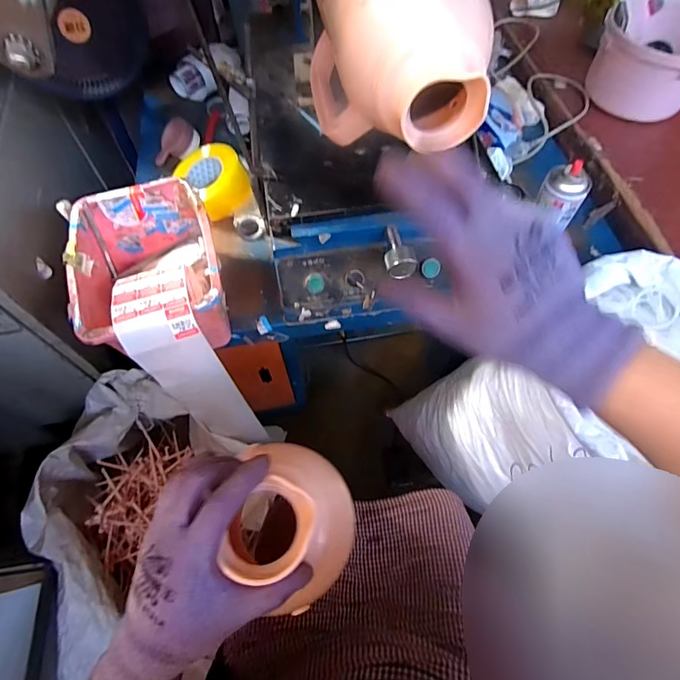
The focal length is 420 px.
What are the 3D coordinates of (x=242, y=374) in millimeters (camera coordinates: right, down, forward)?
(-193, 68, 829)

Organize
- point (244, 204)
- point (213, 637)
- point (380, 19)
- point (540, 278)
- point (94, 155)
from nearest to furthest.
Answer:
point (540, 278) → point (213, 637) → point (380, 19) → point (244, 204) → point (94, 155)

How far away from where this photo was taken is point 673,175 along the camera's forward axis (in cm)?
74.8

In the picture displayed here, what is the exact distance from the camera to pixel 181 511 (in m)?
0.280

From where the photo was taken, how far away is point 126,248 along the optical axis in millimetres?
635

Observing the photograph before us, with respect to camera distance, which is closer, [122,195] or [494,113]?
[122,195]

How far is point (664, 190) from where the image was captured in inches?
29.34

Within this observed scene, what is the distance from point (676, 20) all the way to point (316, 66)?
29.28 inches

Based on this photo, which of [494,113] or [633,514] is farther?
[494,113]

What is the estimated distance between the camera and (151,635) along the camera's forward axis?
257mm

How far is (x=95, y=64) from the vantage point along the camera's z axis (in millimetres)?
650

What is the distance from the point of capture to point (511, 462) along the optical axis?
0.655m

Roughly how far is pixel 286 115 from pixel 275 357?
16.45 inches

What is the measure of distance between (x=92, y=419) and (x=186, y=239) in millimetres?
396

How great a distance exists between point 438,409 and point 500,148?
19.39 inches

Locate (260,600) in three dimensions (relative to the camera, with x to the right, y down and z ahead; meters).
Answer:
(-0.053, 0.174, 0.280)

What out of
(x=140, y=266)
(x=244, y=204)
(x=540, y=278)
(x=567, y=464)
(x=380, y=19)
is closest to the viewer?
(x=540, y=278)

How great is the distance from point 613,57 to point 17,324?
1076 millimetres

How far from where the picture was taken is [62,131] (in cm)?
79.6

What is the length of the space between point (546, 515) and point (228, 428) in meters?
0.529

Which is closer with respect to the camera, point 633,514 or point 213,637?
point 213,637

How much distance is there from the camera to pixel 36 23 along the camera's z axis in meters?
0.224

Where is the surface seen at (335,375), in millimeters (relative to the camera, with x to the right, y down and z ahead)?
(-11, 96, 1141)
